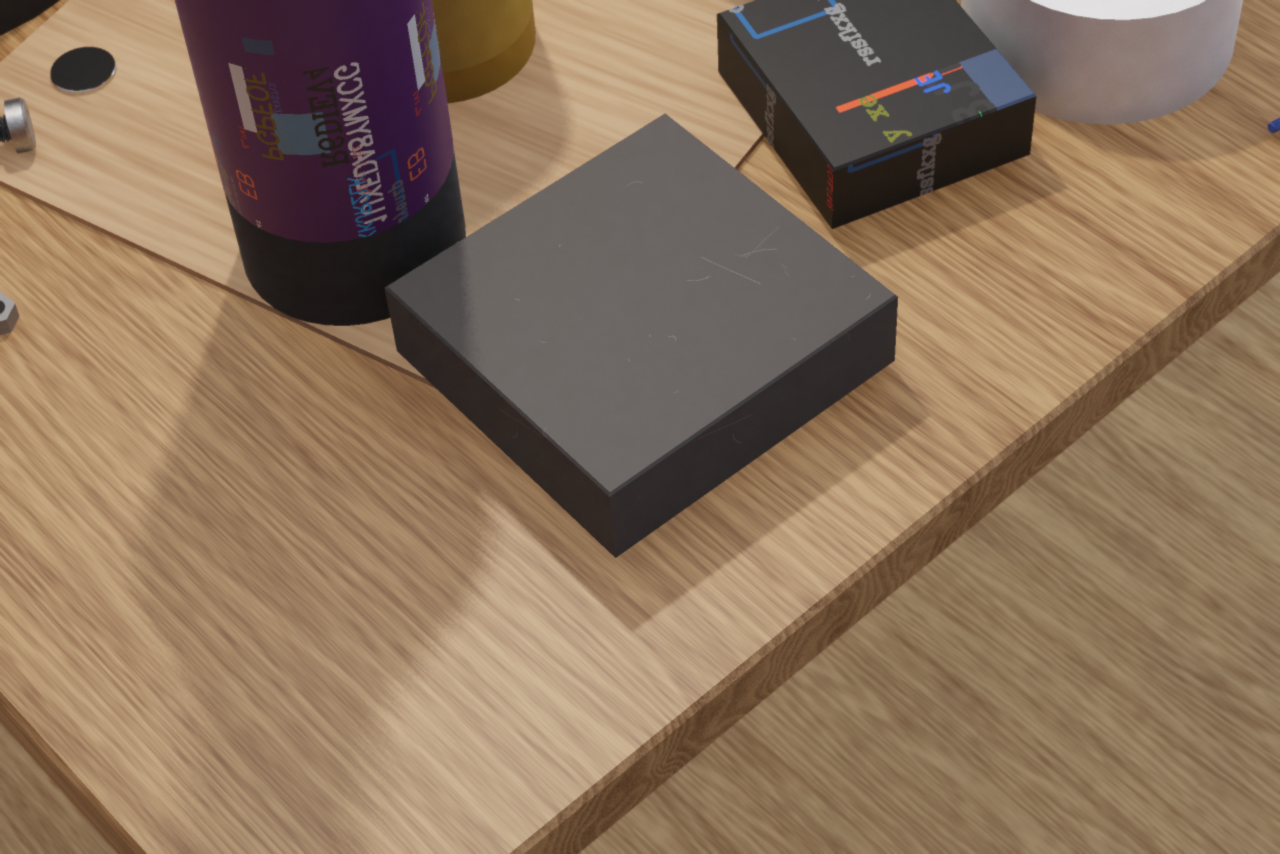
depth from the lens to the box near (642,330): 74.1 cm
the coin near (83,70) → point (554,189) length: 20.3 cm
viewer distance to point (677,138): 79.3 cm
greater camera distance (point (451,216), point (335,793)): Point (451,216)
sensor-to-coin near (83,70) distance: 87.3 cm
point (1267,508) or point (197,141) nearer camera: Point (197,141)
